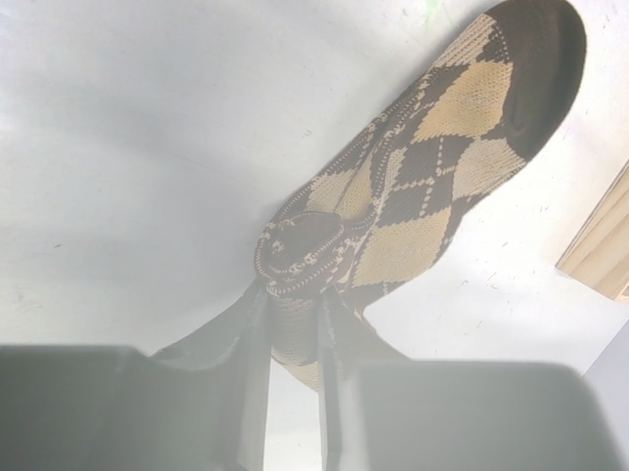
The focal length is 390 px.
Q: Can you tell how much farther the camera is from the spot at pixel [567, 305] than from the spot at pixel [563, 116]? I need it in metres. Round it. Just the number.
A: 0.22
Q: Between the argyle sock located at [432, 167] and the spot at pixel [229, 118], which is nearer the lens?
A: spot at pixel [229, 118]
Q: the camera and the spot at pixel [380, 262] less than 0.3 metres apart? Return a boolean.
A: true
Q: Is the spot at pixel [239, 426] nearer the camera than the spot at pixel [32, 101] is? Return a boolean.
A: true
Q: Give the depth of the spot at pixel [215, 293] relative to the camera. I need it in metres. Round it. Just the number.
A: 0.16
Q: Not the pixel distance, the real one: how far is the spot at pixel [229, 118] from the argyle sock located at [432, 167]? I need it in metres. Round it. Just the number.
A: 0.09
